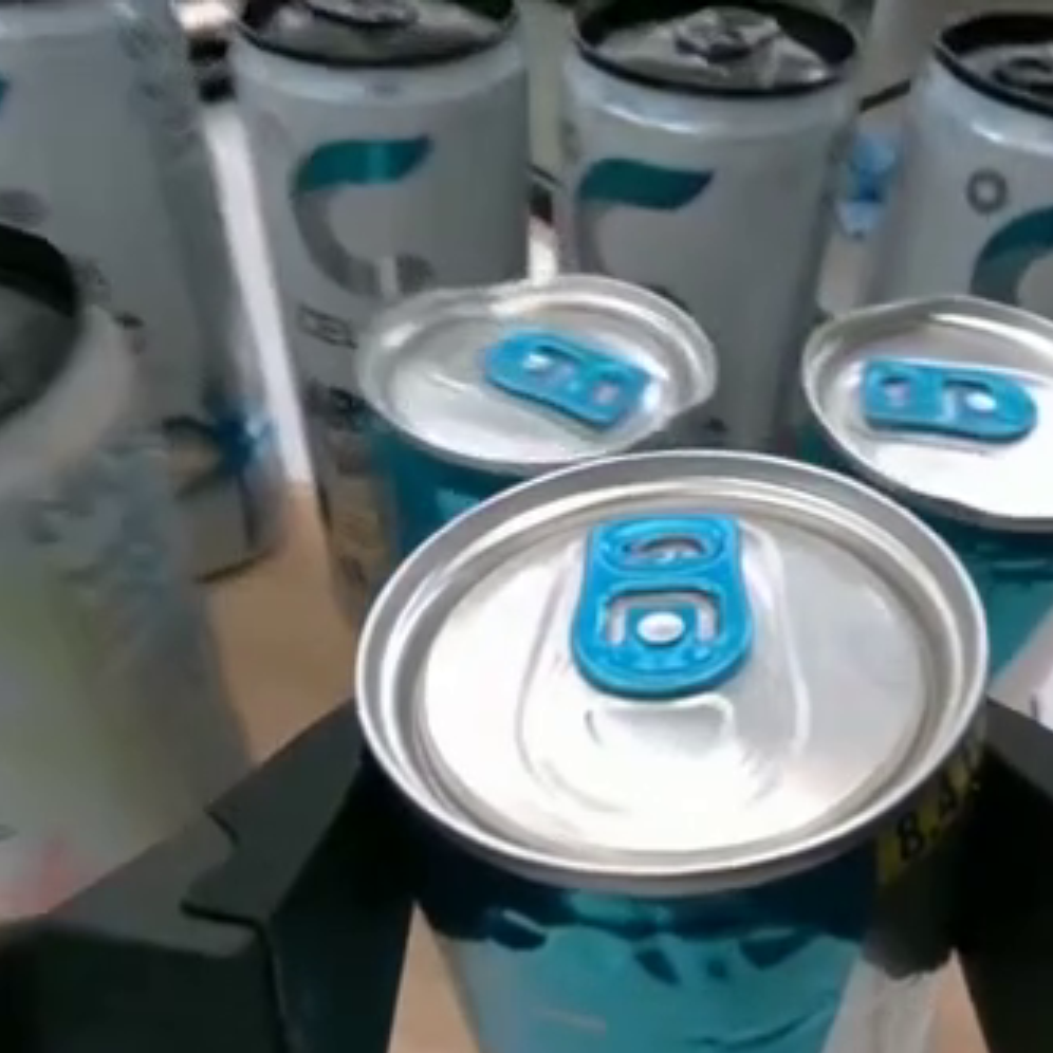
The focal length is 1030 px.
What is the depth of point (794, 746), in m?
0.079
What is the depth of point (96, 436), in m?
0.119
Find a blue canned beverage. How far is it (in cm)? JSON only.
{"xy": [984, 413], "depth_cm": 14.7}
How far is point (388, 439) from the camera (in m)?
0.143
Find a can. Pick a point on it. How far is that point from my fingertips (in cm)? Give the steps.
Where the fingertips would meet: pixel (675, 742), depth ≈ 10.9 cm
Can: pixel (667, 661), depth ≈ 8.4 cm
Ahead = object depth − fingertip depth = 8.4 − 10.9 = -2.5 cm
Right of the fingertips ≈ -0.3 cm
Down from the fingertips ≈ -1.1 cm
Straight-line distance = √(ahead² + right² + down²) = √((-2.5)² + (-0.3)² + (-1.1)²) = 2.7 cm
